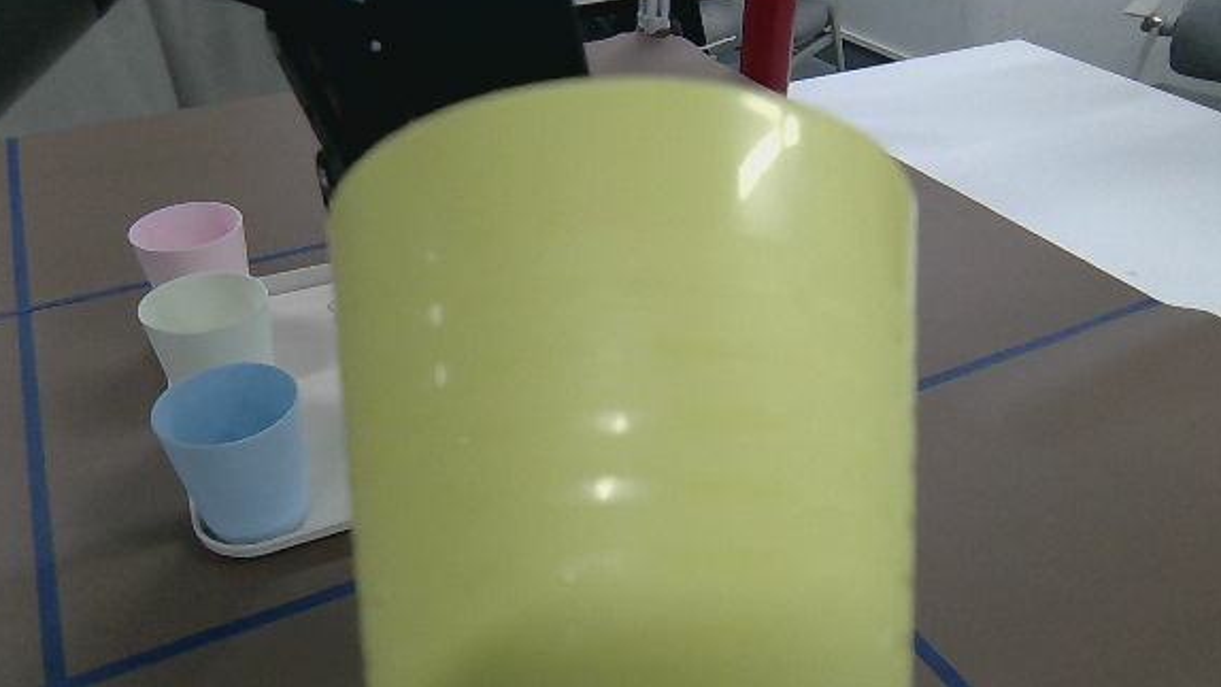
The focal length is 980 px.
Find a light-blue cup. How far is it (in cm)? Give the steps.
Location: (226, 426)
Edge pixels: (217, 366), (247, 540)
Span in the image = √((247 - 217)² + (540 - 366)²) = 177 px
Actual span ≈ 10.1 cm
Distance = focal length × actual span / span in the image = 980 × 10.1 / 177 = 55.9 cm
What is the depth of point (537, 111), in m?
0.11
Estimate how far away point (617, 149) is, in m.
0.11
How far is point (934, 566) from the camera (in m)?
0.55
